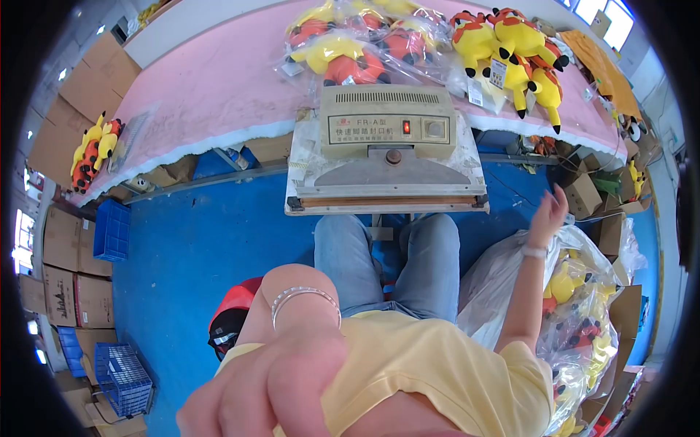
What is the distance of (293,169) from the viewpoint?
1.722 ft

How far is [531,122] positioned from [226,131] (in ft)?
3.32

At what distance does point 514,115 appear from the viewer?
1.760 ft

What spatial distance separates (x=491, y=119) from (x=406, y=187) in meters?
0.45

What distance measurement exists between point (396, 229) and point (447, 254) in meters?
0.54

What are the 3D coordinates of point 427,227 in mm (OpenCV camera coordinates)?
(229, 35, 654)

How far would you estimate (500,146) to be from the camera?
3.994 ft

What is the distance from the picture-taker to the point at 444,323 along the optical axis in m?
0.28

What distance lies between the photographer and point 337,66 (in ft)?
1.60

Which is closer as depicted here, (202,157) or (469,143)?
(469,143)

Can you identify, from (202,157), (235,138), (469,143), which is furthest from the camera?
(202,157)

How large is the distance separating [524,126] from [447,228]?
46.7 centimetres

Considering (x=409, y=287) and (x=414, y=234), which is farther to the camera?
(x=414, y=234)

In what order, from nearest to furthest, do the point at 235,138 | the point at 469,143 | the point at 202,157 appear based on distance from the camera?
the point at 469,143 < the point at 235,138 < the point at 202,157

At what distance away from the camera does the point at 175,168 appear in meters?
1.07

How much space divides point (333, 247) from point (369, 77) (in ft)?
1.49

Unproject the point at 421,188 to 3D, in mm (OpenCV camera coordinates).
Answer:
(135, -53, 419)

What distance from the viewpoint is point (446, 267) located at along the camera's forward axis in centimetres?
56.3

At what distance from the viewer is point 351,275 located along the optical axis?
57.3 centimetres

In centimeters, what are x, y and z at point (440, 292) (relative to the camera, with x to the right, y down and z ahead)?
(23.0, 20.1, 53.1)

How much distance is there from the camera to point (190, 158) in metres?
1.19

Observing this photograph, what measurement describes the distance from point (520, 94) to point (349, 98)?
581 mm
